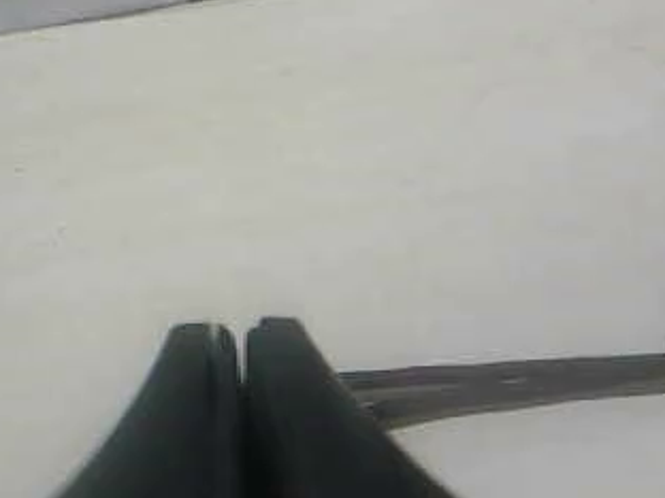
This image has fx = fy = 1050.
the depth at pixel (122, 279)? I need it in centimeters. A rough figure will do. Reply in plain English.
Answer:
Maybe 44 centimeters.
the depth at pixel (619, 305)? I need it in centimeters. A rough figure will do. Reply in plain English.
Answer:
Maybe 40 centimeters.
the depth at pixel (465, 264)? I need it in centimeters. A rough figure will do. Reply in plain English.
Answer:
Maybe 43 centimeters.
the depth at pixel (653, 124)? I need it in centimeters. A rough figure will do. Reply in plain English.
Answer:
Maybe 49 centimeters.
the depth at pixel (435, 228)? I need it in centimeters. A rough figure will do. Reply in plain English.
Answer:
Maybe 45 centimeters.
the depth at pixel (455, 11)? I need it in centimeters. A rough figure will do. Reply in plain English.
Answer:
Maybe 61 centimeters.
